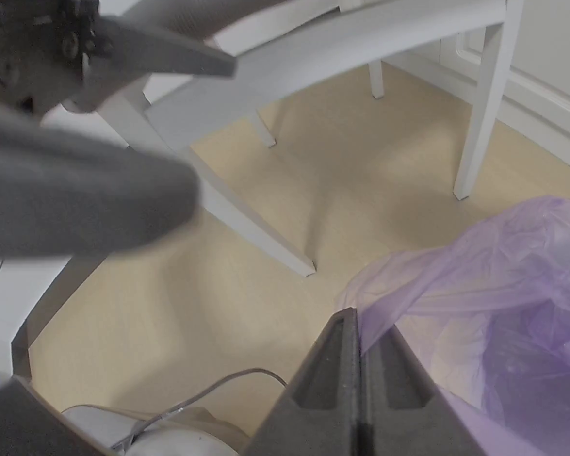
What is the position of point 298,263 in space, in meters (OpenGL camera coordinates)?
(0.021, -0.059, -0.431)

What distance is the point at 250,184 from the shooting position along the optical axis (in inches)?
25.62

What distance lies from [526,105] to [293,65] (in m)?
0.509

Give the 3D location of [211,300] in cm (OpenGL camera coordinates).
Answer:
(-16.4, -15.8, -56.4)

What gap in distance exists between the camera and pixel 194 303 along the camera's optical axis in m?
0.581

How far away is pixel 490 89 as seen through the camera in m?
0.186

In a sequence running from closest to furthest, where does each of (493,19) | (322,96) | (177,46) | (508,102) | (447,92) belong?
(177,46) → (493,19) → (508,102) → (447,92) → (322,96)

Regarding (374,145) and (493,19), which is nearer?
(493,19)

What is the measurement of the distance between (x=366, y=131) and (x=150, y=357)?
76.6cm

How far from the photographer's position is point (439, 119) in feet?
1.601

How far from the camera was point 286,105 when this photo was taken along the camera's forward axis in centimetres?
73.2

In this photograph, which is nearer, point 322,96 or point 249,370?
point 249,370

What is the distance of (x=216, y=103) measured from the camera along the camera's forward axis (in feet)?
0.582

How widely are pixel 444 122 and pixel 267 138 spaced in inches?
18.53

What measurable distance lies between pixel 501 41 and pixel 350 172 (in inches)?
16.14

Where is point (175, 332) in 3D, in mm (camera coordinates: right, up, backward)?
(-258, -241, -575)

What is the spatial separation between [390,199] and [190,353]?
536 millimetres

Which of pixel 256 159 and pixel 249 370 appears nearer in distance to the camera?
pixel 249 370

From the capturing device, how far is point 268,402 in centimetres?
43.0

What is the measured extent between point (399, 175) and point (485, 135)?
23.0 centimetres

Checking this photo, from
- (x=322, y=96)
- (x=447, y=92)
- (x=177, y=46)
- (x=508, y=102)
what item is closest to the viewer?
(x=177, y=46)

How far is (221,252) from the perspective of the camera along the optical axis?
0.603m

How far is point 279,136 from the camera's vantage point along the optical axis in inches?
26.93
